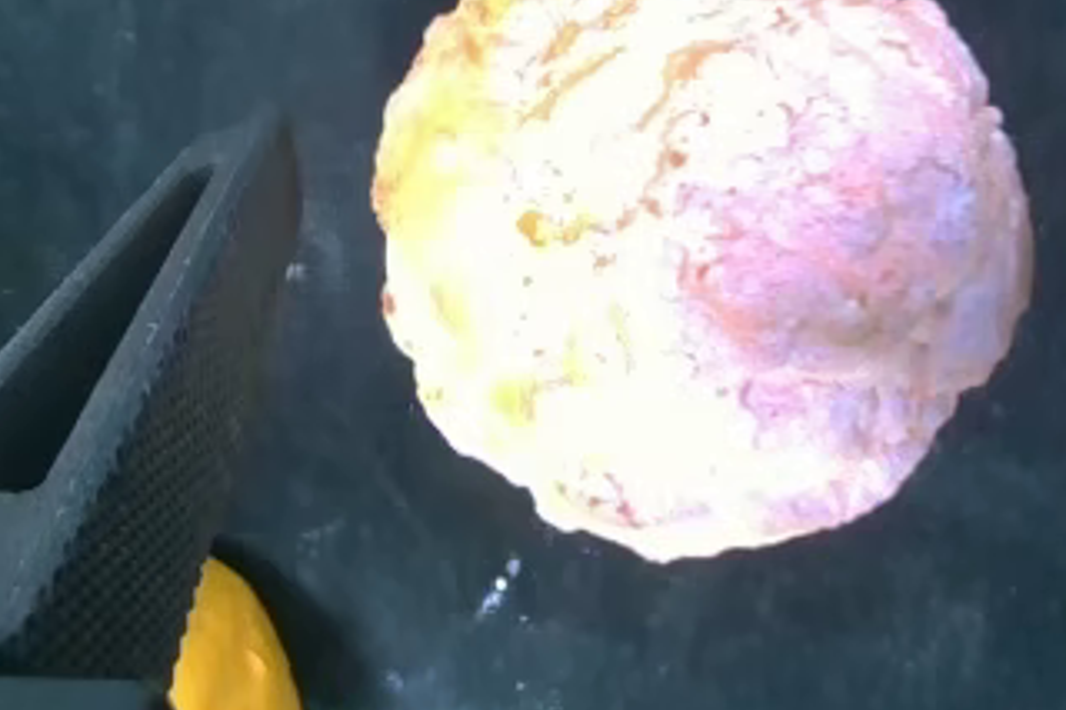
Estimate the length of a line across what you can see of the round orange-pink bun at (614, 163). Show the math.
Physical span ~ 6.5 cm
Endpoints: (435, 24), (945, 421)
Span in pixels = sqrt((945 - 435)**2 + (421 - 24)**2) = 646 px
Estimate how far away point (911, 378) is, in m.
0.101
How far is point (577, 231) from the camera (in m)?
0.094
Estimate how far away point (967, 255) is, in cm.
9.8
